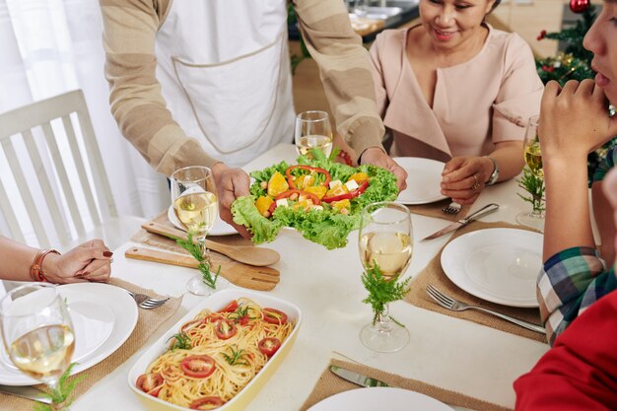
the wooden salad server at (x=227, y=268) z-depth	1.44 metres
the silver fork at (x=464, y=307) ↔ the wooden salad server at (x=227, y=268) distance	0.40 metres
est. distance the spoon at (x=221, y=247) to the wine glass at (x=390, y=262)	0.38 metres
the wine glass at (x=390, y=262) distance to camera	1.22 metres
